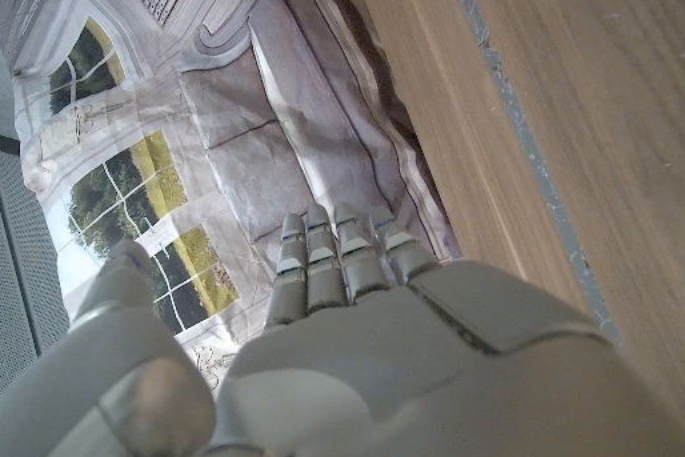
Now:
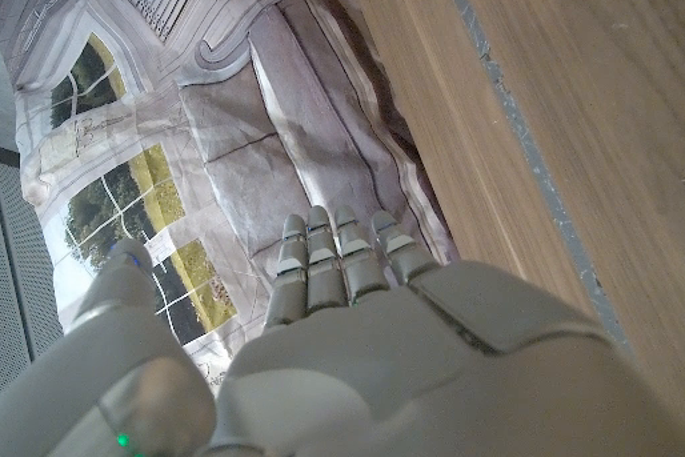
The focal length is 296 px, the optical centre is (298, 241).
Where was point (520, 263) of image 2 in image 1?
[514, 247]
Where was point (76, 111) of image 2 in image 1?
[75, 97]
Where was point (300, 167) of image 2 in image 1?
[301, 154]
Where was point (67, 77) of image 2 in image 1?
[65, 62]
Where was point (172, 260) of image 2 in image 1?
[175, 246]
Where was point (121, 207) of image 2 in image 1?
[124, 193]
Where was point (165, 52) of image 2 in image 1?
[165, 37]
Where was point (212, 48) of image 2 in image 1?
[212, 33]
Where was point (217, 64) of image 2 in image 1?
[217, 49]
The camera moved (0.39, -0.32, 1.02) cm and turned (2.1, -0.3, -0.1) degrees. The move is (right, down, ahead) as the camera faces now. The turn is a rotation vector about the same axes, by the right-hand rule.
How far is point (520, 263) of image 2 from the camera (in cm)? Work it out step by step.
In image 1: (514, 247)
Lens distortion: small
Corrected for the turn = (514, 247) rotated by (-2.1, 0.3, 0.1) degrees = (517, 258)
Parallax in y = 258 - 263 = -5 px, too small to triangulate
Depth by eye ≈ 33.1 cm
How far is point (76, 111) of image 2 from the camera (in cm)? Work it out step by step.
In image 1: (75, 97)
Lens distortion: small, but non-square pixels can throw off triangulation
Depth by eye ≈ 65.6 cm
